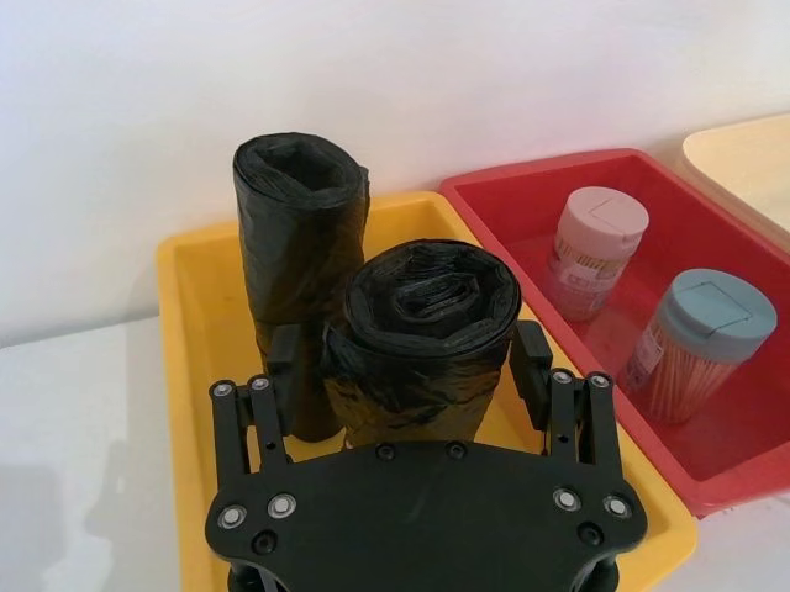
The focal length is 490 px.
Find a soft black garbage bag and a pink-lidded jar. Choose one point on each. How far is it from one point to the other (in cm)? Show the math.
Soft black garbage bag: at (415, 354), depth ≈ 13.2 cm
Pink-lidded jar: at (601, 227), depth ≈ 30.3 cm
Offset in the image plane ≈ 13.8 cm
Depth offset = 30.3 - 13.2 = 17.1 cm
Total distance = sqrt(offset in the image plane^2 + depth offset^2) = sqrt(13.8^2 + 17.1^2) = 22.0 cm
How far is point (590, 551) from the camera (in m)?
0.10
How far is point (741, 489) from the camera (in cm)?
19.9
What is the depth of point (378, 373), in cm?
13.9
